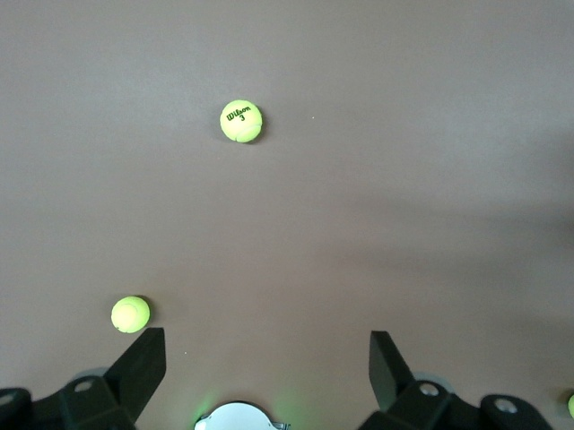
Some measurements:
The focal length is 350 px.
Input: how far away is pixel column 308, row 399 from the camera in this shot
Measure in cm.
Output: 73.0
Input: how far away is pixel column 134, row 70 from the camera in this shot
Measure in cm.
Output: 59.9
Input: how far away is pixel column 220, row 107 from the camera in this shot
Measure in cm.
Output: 60.9
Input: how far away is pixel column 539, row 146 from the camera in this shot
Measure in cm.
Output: 61.0
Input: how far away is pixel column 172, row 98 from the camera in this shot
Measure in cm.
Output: 60.8
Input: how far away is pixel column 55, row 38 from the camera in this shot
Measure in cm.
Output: 59.1
